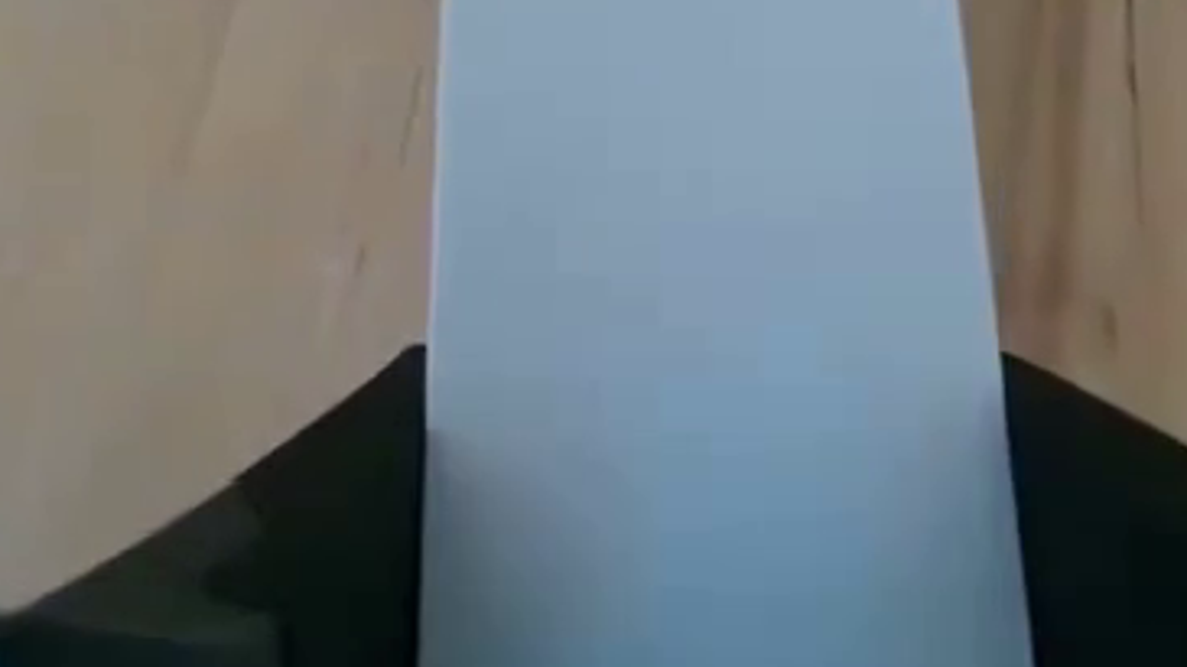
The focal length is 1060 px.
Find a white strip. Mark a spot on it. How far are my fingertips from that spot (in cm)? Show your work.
Where the fingertips would meet: pixel (712, 414), depth ≈ 10.9 cm
White strip: pixel (726, 619), depth ≈ 8.3 cm
Ahead = object depth - fingertip depth = 8.3 - 10.9 = -2.6 cm
Right of the fingertips ≈ -0.1 cm
Down from the fingertips ≈ 1.2 cm
Total distance = sqrt(ahead^2 + right^2 + down^2) = sqrt((-2.6)^2 + (-0.1)^2 + 1.2^2) = 2.9 cm
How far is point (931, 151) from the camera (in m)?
0.097
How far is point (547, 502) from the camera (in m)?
0.085
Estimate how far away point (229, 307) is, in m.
0.140
